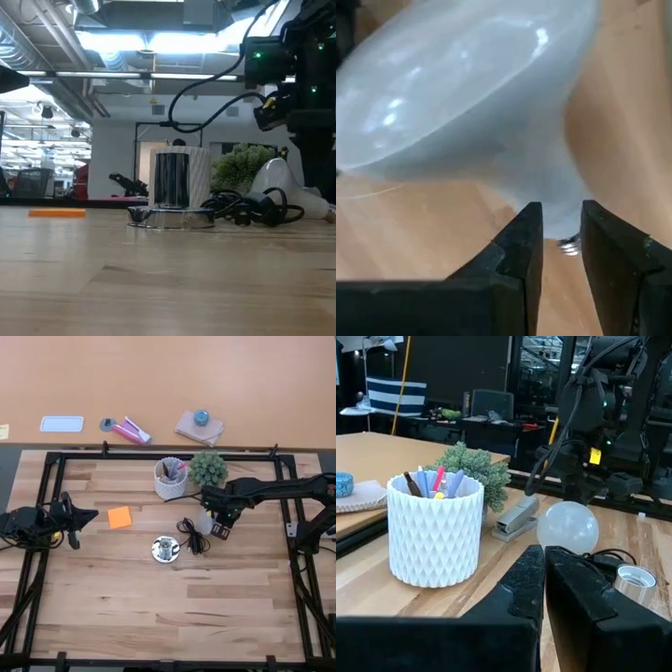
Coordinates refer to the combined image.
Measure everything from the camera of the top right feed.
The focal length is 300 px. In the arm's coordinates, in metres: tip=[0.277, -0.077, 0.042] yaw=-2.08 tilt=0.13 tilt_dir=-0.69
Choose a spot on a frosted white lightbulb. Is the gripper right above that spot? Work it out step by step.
Frosted white lightbulb: pixel (450, 93)
Going straight down, the gripper lands at: (555, 190)
Gap right in the picture ≈ -0.036 m
Gap up in the picture ≈ 0.044 m
Picture right, in the arm's axes = (cos(yaw), sin(yaw)) = (cos(-2.08), sin(-2.08)) = (-0.487, -0.873)
Picture up, in the arm's axes = (-sin(yaw), cos(yaw)) = (0.873, -0.487)
Move = gap right · picture right + gap up · picture up = -0.036 · (-0.487, -0.873) + 0.044 · (0.873, -0.487) = (0.056, 0.010) m
Target = tip + move = (0.277, -0.077) + (0.056, 0.010) = (0.333, -0.067) m
Distance to move = √(0.056² + 0.010²) = 0.057 m
Lined up (within 0.02 m)? 0.057 ≥ 0.02, so no
